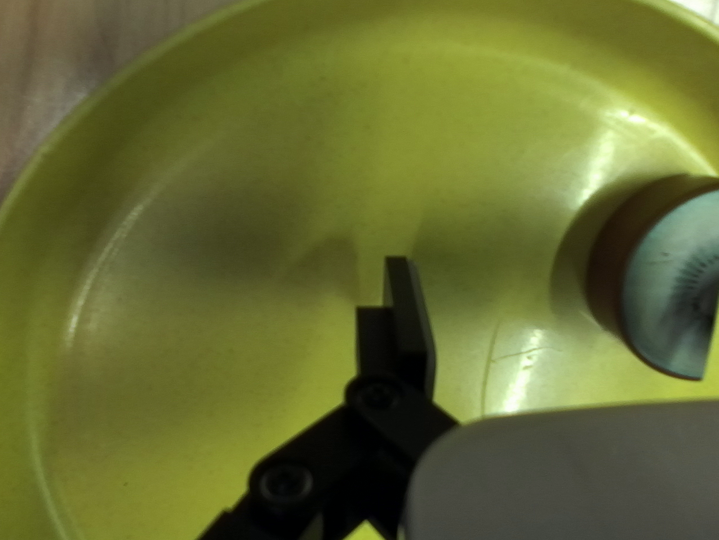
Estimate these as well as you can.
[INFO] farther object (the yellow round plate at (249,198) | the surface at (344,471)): the yellow round plate at (249,198)
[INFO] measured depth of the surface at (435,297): 6.7in
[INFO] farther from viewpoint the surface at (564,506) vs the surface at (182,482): the surface at (182,482)
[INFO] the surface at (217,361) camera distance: 6.8in
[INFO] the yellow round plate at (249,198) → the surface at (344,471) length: 3.4in
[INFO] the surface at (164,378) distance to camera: 6.8in
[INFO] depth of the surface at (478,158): 6.3in
